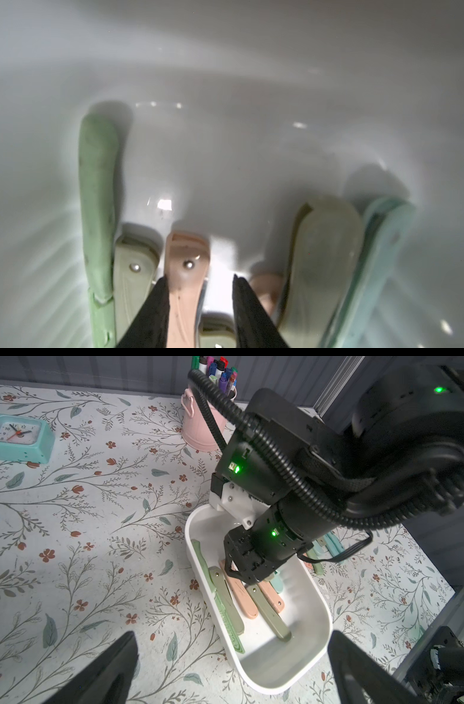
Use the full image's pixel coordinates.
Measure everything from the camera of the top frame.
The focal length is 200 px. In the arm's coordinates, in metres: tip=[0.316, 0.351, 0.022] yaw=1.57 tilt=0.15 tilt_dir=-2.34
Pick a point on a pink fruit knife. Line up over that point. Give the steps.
Pink fruit knife: at (187, 277)
Spot straight below the gripper: (205, 284)
Gap right in the image ≈ -0.009 m
Gap up in the image ≈ 0.004 m
Image right, in the arm's axes = (cos(yaw), sin(yaw)) = (cos(1.57), sin(1.57)) = (0.001, 1.000)
Image up, in the arm's axes = (-sin(yaw), cos(yaw)) = (-1.000, 0.001)
Move = gap right · image right + gap up · image up = -0.009 · (0.001, 1.000) + 0.004 · (-1.000, 0.001) = (-0.004, -0.009) m
New position = tip + move = (0.316, 0.351) + (-0.004, -0.009) = (0.312, 0.342) m
Length of the move = √((-0.004)² + (-0.009)²) = 0.010 m
Lined up already (within 0.02 m)? 0.010 < 0.02, so yes
